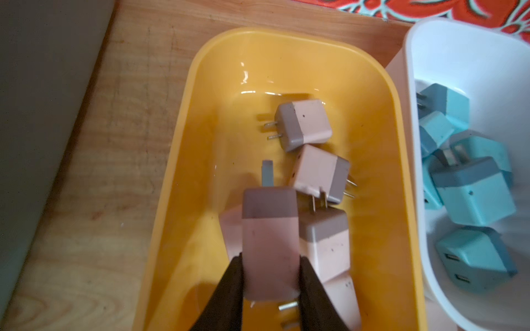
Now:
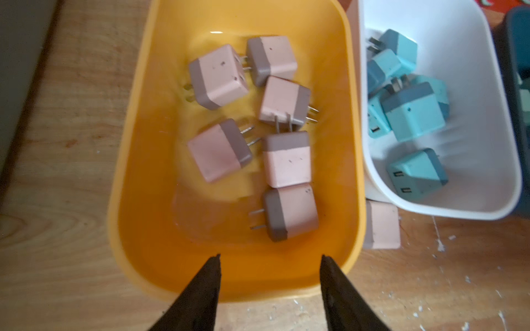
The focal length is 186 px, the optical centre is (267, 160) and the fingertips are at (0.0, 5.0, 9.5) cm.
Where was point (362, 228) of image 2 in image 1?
out of view
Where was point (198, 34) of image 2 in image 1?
[229, 96]
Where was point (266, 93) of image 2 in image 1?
[300, 167]
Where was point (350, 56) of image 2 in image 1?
[401, 135]
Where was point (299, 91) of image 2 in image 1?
[336, 164]
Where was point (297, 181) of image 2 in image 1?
[337, 272]
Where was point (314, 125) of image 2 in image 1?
[352, 199]
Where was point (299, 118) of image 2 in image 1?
[336, 196]
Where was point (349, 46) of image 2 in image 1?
[399, 123]
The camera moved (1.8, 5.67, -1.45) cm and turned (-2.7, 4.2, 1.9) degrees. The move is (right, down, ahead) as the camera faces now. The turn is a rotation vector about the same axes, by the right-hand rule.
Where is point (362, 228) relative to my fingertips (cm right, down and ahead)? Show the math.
In image 1: out of view, so can't triangulate
Estimated depth ≈ 13.0 cm
Right of the camera ≈ 6.6 cm
Down from the camera ≈ 4.5 cm
From the fingertips = (right, down, depth) - fingertips = (6.6, 4.5, 13.0) - (0.0, 5.0, 9.5) = (6.6, -0.5, 3.5) cm
Between the fingers? no
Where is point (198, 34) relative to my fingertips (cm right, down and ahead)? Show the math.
In image 1: (229, 96)
Lens distortion: small, but non-square pixels can throw off triangulation
Estimated depth ≈ 19.8 cm
Right of the camera ≈ -7.4 cm
Down from the camera ≈ -12.5 cm
From the fingertips = (right, down, depth) - fingertips = (-7.4, -12.5, 19.8) - (0.0, 5.0, 9.5) = (-7.4, -17.5, 10.3) cm
Between the fingers? no
